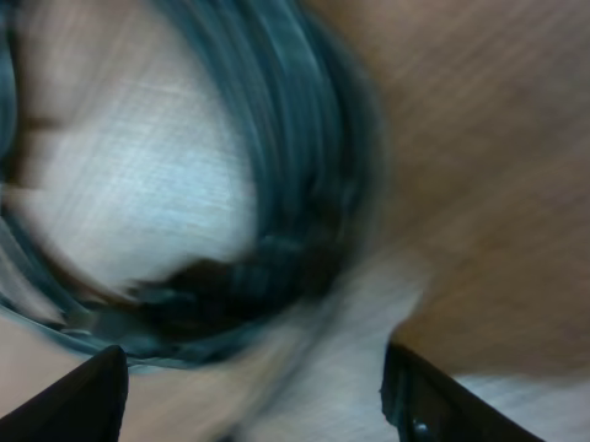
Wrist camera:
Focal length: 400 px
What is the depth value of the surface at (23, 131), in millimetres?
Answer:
116
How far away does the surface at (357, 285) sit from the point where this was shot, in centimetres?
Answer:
9.6
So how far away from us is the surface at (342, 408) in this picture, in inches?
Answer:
4.4
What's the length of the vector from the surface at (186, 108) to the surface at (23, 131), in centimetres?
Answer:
6.2
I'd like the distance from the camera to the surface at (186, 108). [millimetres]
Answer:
94
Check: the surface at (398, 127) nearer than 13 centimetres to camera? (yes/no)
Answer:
Yes
